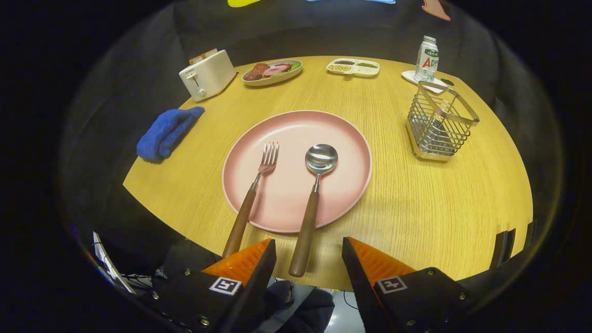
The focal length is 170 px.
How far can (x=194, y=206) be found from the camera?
229 mm

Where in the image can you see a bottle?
(428, 58)

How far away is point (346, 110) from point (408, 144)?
137 mm

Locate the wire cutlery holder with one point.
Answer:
[440, 122]

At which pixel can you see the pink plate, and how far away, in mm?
[338, 135], 245 mm

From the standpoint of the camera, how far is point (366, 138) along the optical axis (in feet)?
0.804

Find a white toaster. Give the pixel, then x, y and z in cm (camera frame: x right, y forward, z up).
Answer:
(207, 74), at (-27.9, 38.2, 31.9)

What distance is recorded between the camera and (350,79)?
1.278 feet

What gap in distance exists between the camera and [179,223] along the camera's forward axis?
0.215 m

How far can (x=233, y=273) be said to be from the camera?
80 mm

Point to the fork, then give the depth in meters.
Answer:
[252,195], 0.190 meters

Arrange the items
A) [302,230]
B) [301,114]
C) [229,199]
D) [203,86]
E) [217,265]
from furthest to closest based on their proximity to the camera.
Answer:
[203,86] → [301,114] → [229,199] → [302,230] → [217,265]

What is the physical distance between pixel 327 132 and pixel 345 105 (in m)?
0.110

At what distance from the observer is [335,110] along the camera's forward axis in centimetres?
30.2

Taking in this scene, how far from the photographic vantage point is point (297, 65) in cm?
46.1

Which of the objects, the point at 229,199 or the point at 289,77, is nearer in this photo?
the point at 229,199

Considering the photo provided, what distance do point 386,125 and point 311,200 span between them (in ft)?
0.665

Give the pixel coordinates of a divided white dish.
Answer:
(353, 67)

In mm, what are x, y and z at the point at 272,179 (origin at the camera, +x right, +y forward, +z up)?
(-32, 228, -20)

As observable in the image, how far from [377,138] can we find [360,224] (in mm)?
155

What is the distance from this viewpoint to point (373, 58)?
0.502m

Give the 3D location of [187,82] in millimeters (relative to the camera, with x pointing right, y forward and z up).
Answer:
(-355, 378, 305)

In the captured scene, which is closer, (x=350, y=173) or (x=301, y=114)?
(x=350, y=173)
